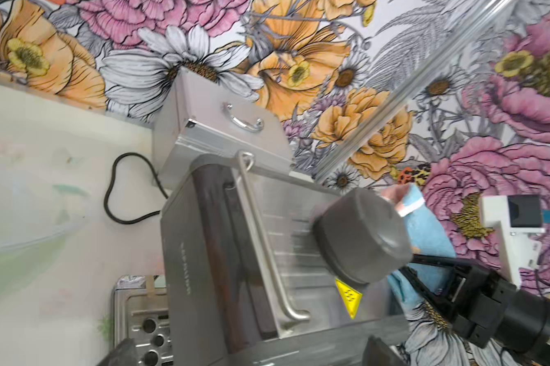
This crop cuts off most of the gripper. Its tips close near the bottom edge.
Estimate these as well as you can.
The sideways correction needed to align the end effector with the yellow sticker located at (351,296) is 83 mm right.
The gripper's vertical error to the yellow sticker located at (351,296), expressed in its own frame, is 87 mm down.
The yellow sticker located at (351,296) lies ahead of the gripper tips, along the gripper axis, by 112 mm.
